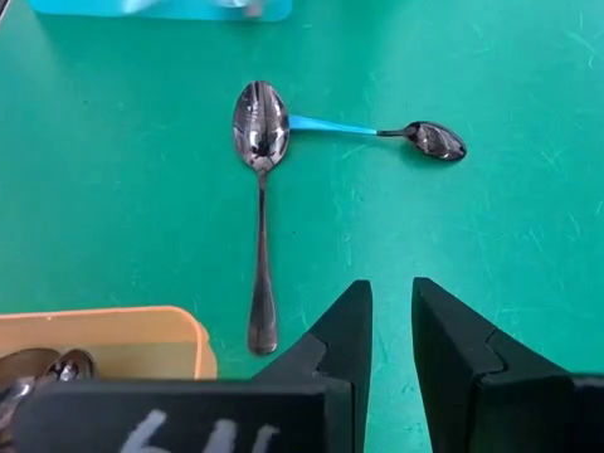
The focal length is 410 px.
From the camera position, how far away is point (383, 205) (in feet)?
1.039

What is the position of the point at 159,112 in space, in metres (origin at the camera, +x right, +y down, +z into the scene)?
(-0.120, -0.097, 0.363)

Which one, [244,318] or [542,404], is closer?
[542,404]

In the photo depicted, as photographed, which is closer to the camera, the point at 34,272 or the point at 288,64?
the point at 34,272

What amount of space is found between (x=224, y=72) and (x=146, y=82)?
0.068 meters

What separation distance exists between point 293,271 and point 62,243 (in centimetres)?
16.9

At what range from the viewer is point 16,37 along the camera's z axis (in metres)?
0.407

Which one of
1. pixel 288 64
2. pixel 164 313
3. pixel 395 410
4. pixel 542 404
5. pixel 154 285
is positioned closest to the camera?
pixel 542 404

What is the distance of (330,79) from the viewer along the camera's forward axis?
369 millimetres

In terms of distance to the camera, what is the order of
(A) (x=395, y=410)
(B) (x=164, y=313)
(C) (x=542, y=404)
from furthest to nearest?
(A) (x=395, y=410), (B) (x=164, y=313), (C) (x=542, y=404)

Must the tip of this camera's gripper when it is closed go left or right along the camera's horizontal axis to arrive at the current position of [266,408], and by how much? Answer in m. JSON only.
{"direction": "left", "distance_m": 0.026}

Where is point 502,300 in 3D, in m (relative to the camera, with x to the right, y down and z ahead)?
(0.145, 0.053, 0.281)

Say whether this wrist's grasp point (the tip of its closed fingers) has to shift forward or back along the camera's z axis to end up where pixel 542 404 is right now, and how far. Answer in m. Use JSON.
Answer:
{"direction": "back", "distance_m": 0.064}

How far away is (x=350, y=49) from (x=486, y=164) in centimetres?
16.7

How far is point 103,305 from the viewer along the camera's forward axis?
0.962ft

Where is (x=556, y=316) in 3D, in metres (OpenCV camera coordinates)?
(0.183, 0.065, 0.274)

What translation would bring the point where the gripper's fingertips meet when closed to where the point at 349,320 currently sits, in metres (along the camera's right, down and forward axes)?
(-0.013, -0.001, -0.029)

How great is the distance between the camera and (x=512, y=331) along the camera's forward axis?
10.70 inches

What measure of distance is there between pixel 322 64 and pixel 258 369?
0.269m

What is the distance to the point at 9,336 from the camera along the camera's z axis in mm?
245

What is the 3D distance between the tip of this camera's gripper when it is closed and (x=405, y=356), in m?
0.183

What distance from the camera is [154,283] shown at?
298 mm

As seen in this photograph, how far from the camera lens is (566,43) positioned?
38.1cm

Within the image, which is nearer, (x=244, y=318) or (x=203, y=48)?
(x=244, y=318)

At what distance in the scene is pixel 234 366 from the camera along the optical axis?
10.69 inches

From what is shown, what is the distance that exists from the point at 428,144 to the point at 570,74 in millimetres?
176

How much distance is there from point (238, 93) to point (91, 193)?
14.4cm
